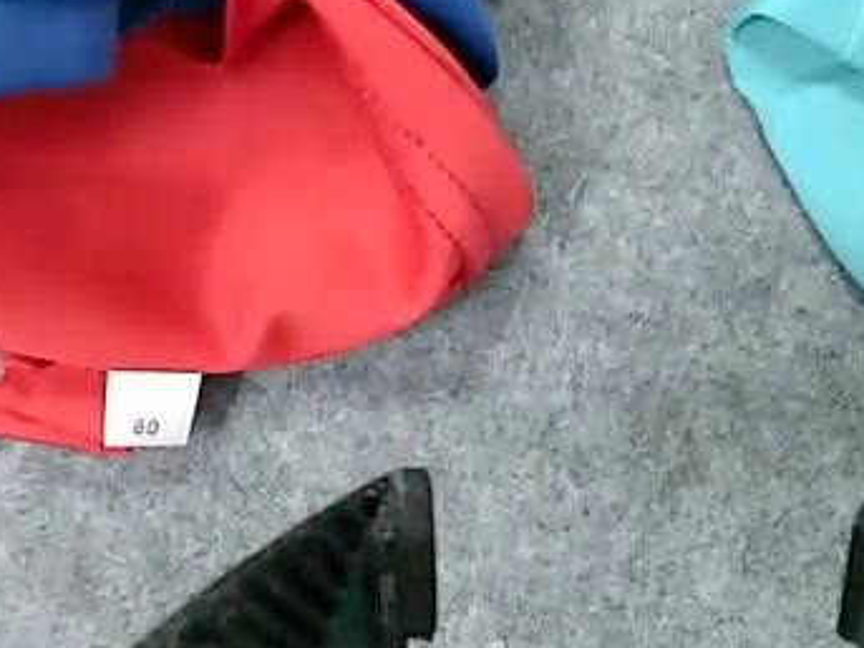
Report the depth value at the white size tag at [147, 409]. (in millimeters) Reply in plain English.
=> The white size tag at [147, 409] lies at roughly 202mm from the camera.
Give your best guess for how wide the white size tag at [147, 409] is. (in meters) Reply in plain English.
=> The width of the white size tag at [147, 409] is 0.015m.
